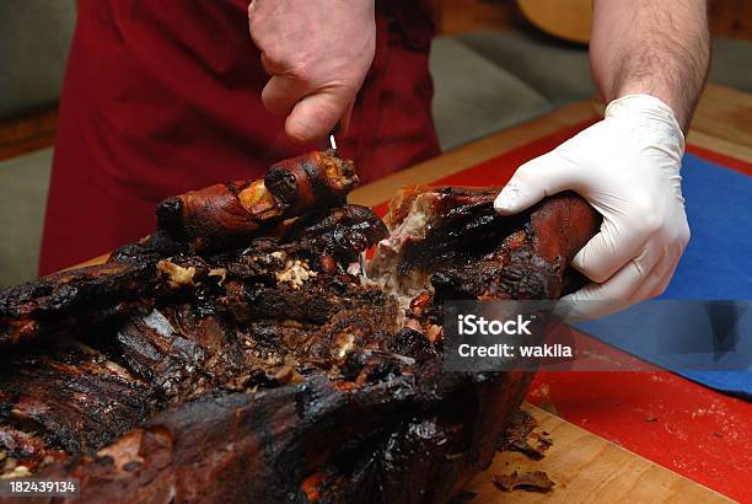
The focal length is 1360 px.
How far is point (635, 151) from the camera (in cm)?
109.6
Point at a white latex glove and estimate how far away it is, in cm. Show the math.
Position in the image: (622, 198)
Opposite edges: (614, 311), (617, 100)
Size in the image = √((617 − 614)² + (311 − 100)²) = 211 px
True size ≈ 17.0 cm
Distance = focal length × true size / size in the image = 1360 × 17.0 / 211 = 109.6 cm
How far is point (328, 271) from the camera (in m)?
1.085
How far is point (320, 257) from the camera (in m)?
1.094
